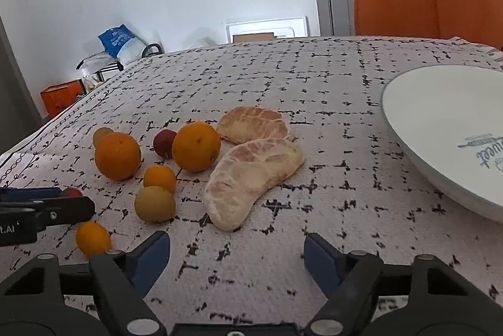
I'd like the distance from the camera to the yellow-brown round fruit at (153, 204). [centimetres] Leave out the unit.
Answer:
20.0
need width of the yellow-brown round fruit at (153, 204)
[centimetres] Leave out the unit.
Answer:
2.8
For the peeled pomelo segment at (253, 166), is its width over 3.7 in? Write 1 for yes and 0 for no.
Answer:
0
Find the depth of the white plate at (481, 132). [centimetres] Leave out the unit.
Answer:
20.5
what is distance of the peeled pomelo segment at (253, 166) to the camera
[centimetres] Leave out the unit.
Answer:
21.7
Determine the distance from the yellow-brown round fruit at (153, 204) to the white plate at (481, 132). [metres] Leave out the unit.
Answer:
0.269
